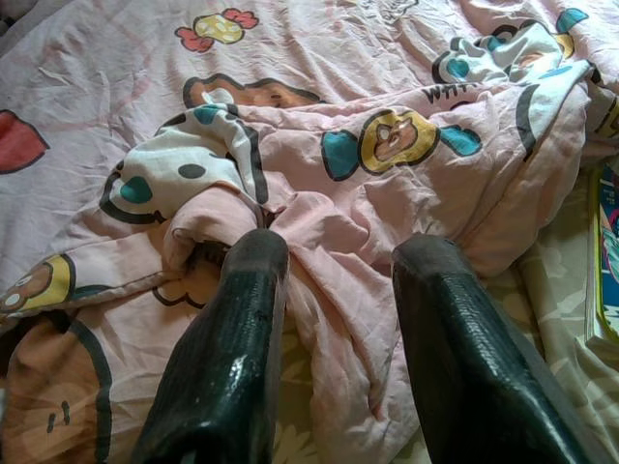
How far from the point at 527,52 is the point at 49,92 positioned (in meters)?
0.495

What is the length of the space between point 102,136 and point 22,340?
0.190 metres

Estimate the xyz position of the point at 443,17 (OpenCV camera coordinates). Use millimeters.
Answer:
(173, -276, 495)

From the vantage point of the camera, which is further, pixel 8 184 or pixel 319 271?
pixel 8 184

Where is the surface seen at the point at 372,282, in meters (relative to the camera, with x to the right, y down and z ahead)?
(0.042, 0.035, 0.260)

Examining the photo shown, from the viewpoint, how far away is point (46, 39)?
0.373 metres

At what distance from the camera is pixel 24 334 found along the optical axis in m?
0.249

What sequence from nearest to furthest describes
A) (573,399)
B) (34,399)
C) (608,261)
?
(34,399) < (573,399) < (608,261)

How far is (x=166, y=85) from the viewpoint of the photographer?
1.302 feet

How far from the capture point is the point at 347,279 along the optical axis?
250 millimetres

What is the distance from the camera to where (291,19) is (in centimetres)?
47.9

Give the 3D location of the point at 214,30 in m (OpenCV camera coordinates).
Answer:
(-0.113, -0.237, 0.453)

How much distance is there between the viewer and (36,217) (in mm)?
303

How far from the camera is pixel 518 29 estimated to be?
44.9cm

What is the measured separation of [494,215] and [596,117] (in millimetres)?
151

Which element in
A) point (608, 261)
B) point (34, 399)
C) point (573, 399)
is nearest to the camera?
point (34, 399)

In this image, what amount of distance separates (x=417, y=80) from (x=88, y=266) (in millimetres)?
375

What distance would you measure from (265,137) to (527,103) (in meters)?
0.202

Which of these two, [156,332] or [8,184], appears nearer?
[156,332]

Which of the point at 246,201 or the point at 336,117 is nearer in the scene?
the point at 246,201

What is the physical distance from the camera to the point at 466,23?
495 mm

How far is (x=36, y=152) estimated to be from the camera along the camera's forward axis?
33.4cm

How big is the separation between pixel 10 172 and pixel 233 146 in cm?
19.5
